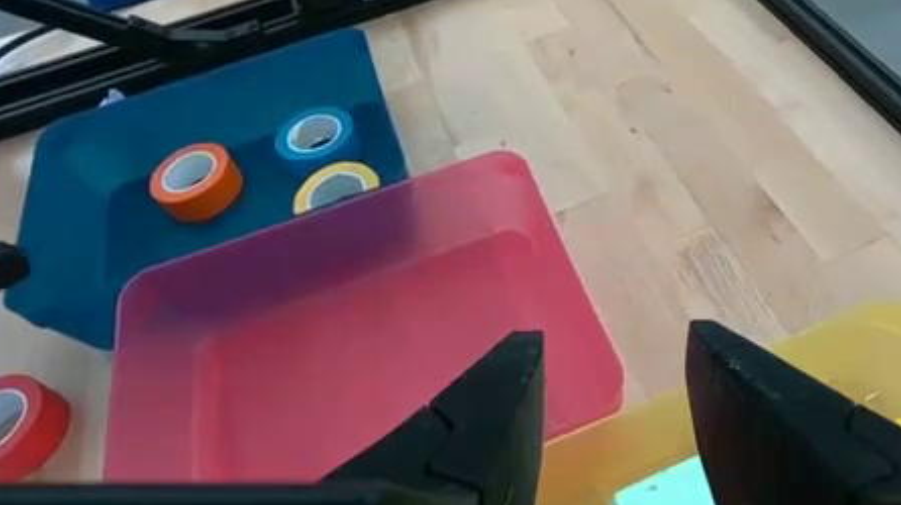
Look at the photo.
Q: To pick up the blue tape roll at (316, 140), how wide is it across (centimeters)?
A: 6.1 cm
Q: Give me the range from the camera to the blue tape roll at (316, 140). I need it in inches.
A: 20.2 in
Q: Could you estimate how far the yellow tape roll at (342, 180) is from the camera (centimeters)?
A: 46.3 cm
